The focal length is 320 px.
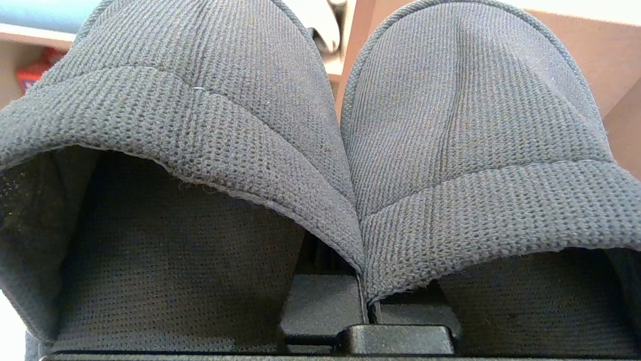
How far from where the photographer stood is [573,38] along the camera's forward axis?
1107 mm
